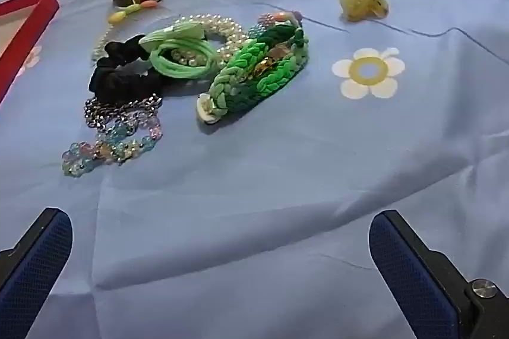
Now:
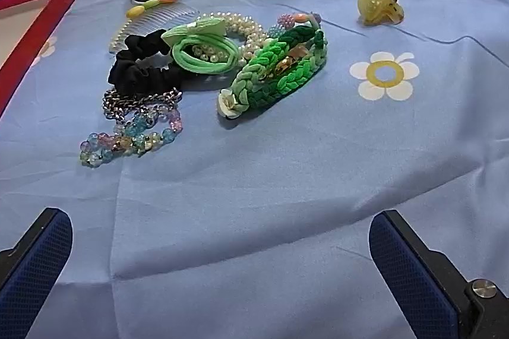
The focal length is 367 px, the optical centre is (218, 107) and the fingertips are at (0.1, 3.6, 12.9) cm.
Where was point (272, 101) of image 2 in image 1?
[252, 104]
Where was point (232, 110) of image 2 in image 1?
[211, 114]
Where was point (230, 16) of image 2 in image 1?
[209, 18]
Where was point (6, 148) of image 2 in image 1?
out of view
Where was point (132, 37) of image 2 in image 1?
[112, 44]
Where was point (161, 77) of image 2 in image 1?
[141, 83]
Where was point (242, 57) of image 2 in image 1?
[220, 59]
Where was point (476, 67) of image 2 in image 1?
[464, 61]
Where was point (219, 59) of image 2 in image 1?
[198, 62]
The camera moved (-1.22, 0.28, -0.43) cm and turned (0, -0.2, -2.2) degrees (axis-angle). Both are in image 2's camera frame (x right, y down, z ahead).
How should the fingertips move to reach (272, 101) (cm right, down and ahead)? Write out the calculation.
In image 1: (252, 104)
Lens distortion: small
With the camera's turn undone = (252, 104) rotated by (0, 0.2, 2.2) degrees = (253, 105)
Shift in x = 253 - 272 = -19 px
Pixels from centre = 253 - 218 = 35 px
Depth = (focal length × move right - pixels from centre × move ahead) / shift = (367 × (-1.22) - 35 × (-0.43)) / (-19) = (-447.74 - (-15.05)) / (-19) = -432.69 / (-19) = 22.8 cm
Right of the camera = (x - centre x) × depth / focal length = (272 - 218) × 22.8 / 367 = 3.4 cm
Down from the camera = (y - centre y) × depth / focal length = (101 - 107) × 22.8 / 367 = -0.4 cm
From the fingertips = (right, down, depth) - fingertips = (3.4, -0.4, 22.8) - (0.1, 3.6, 12.9) = (3.3, -4.0, 9.9) cm
Between the fingers? no
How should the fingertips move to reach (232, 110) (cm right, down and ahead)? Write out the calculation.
In image 1: (211, 114)
Lens distortion: small
With the camera's turn undone = (211, 114) rotated by (0, 0.2, 2.2) degrees = (212, 114)
Shift in x = 212 - 232 = -20 px
Pixels from centre = 212 - 218 = -6 px
Depth = (focal length × move right - pixels from centre × move ahead) / shift = (367 × (-1.22) - (-6) × (-0.43)) / (-20) = (-447.74 - 2.58) / (-20) = -450.32 / (-20) = 22.5 cm
Right of the camera = (x - centre x) × depth / focal length = (232 - 218) × 22.5 / 367 = 0.9 cm
Down from the camera = (y - centre y) × depth / focal length = (110 - 107) × 22.5 / 367 = 0.2 cm
From the fingertips = (right, down, depth) - fingertips = (0.9, 0.2, 22.5) - (0.1, 3.6, 12.9) = (0.8, -3.4, 9.6) cm
Between the fingers? no
